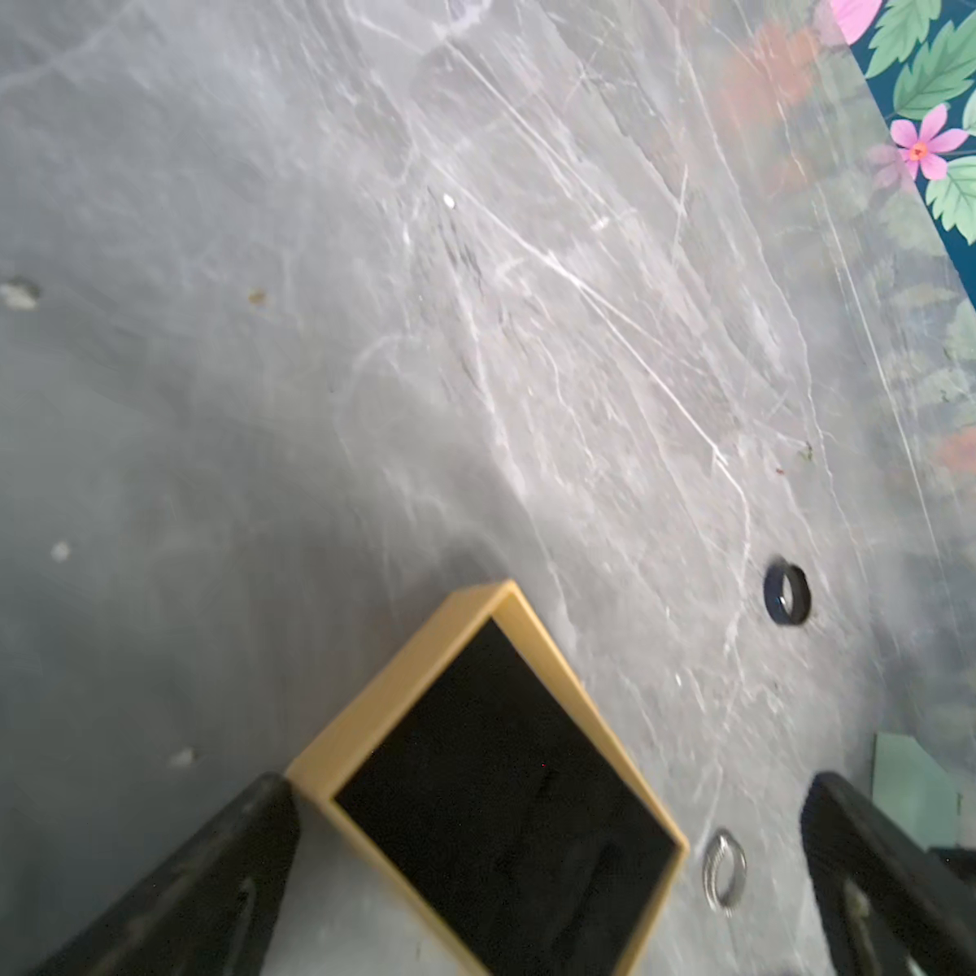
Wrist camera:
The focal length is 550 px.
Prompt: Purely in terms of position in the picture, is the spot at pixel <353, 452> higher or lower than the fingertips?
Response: Higher.

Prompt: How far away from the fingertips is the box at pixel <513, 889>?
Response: 1.9 centimeters.

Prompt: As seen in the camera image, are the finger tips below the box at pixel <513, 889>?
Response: No.

